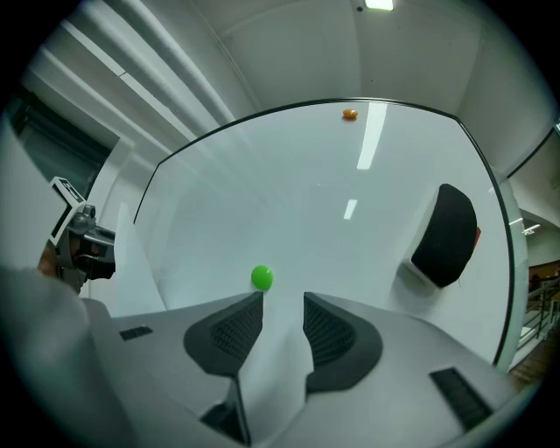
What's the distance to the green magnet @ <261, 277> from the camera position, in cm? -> About 15.5 centimeters
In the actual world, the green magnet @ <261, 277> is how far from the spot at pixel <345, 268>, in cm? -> About 9.9 centimeters
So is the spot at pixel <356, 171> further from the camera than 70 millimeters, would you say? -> Yes
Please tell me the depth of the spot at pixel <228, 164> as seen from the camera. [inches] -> About 10.3 inches
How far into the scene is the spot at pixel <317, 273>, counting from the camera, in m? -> About 0.143 meters
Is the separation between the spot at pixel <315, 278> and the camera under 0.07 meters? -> No
